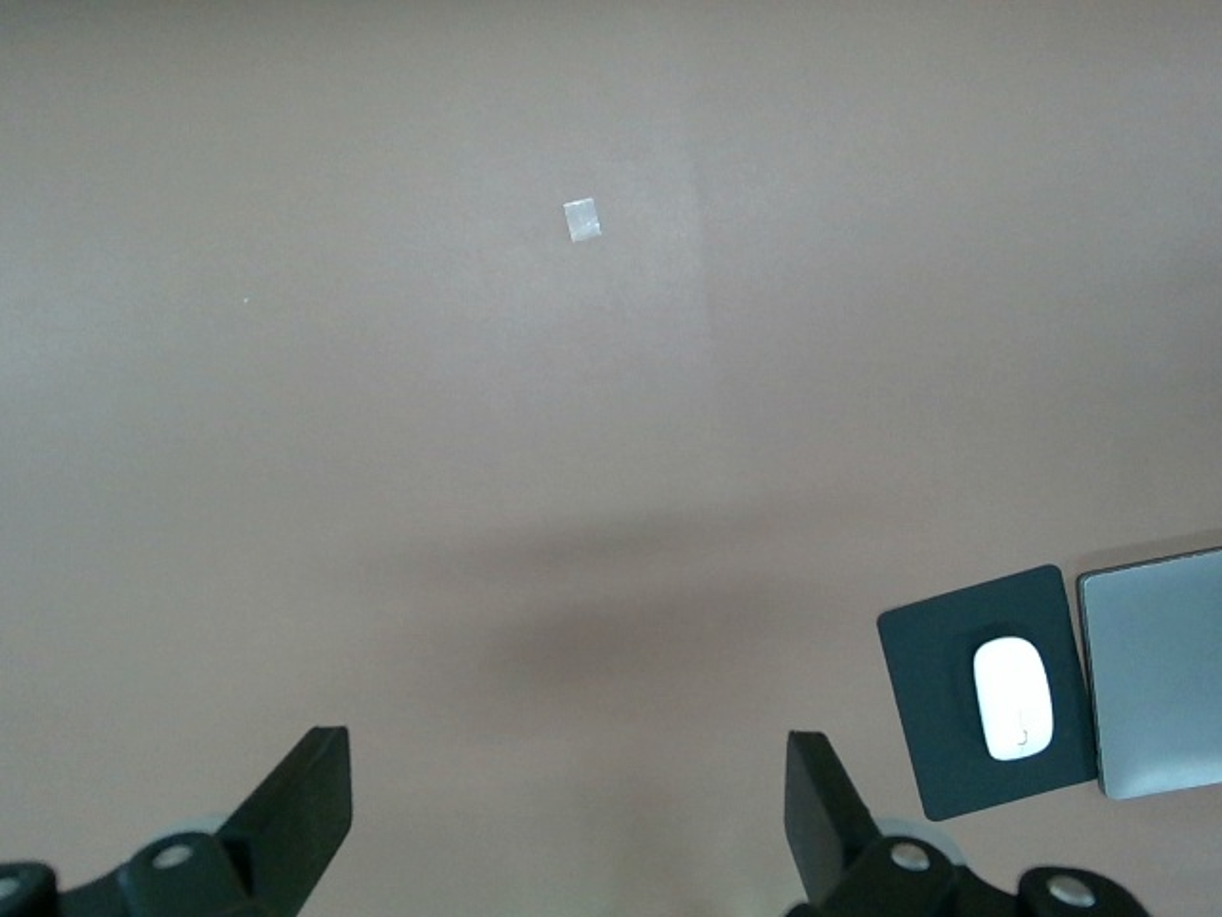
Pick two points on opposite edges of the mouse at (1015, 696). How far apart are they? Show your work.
Actual size: about 6.0 cm
Opposite edges: (978, 703), (1049, 691)
Apparent size = sqrt((1049 - 978)^2 + (703 - 691)^2) = 72 px
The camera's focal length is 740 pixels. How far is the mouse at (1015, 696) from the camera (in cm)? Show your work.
Distance from the camera = focal length * actual size / apparent size = 740 * 6.0 / 72 = 61.7 cm
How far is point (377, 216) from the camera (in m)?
0.585
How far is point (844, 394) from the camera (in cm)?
60.4
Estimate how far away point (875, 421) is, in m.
0.607
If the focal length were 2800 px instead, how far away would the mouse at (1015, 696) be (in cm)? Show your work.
Distance from the camera = focal length * actual size / apparent size = 2800 * 6.0 / 72 = 233.3 cm
